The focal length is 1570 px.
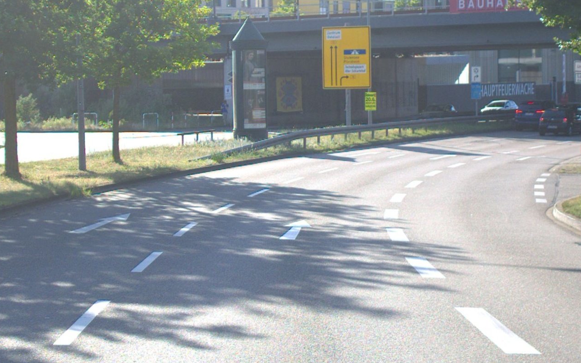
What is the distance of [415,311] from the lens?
14270 millimetres

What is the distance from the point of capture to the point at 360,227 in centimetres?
2613

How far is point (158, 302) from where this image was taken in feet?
47.5

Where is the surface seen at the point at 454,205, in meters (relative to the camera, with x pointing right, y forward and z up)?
(3.50, 33.56, -0.50)

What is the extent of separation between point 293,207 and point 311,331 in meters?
19.0

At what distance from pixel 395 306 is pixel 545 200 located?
72.0 feet

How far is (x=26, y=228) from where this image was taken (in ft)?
77.6

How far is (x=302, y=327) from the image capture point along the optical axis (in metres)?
12.8

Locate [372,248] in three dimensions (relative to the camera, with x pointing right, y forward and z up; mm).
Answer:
(1124, 21675, -918)

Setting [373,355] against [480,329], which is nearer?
[373,355]

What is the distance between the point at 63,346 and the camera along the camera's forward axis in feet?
37.3

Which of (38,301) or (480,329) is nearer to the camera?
(480,329)

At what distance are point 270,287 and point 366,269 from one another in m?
2.61

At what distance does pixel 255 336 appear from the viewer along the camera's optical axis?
40.2 ft

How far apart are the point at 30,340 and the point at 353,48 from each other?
215ft

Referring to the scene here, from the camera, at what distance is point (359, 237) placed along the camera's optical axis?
24.0m

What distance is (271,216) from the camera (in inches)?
1127

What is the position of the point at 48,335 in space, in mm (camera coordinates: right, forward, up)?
(-1841, 11934, -1170)

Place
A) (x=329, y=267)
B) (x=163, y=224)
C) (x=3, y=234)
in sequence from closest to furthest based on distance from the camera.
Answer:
(x=329, y=267) < (x=3, y=234) < (x=163, y=224)

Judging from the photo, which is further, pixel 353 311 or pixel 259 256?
pixel 259 256

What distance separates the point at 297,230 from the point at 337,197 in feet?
33.9

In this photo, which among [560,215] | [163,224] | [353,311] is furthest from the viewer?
[560,215]

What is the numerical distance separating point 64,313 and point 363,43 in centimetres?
6351
